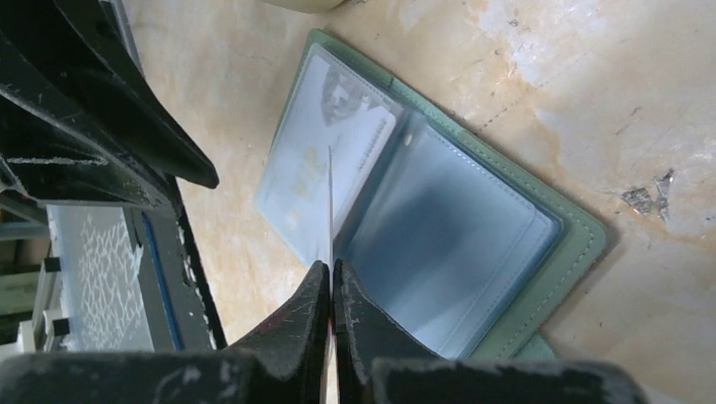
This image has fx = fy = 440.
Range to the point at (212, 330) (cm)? about 32.5 centimetres
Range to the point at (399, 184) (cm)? about 17.1 centimetres
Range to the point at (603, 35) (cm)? about 12.6 centimetres
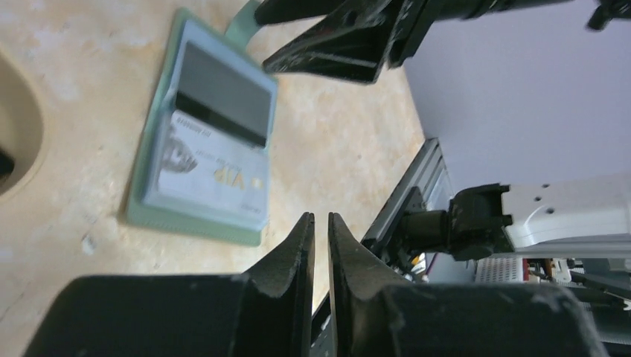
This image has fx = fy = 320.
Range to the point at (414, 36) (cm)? about 19.5 centimetres
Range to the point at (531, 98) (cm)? about 60.6 centimetres
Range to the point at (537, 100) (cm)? about 60.3 centimetres
